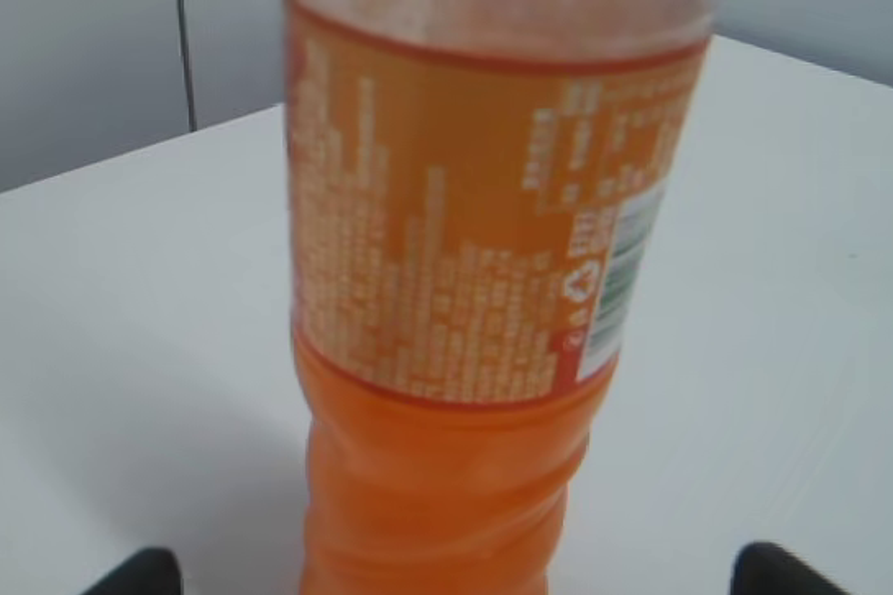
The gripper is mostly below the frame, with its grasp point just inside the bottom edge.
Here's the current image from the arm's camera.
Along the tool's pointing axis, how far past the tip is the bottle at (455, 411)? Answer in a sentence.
Projected onto the approach axis, the distance from the fingertips to the bottle at (455, 411) comes to 0.010 meters.
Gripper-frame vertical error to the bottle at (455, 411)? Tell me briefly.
Move 0.023 meters up.
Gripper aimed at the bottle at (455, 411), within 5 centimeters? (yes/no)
yes
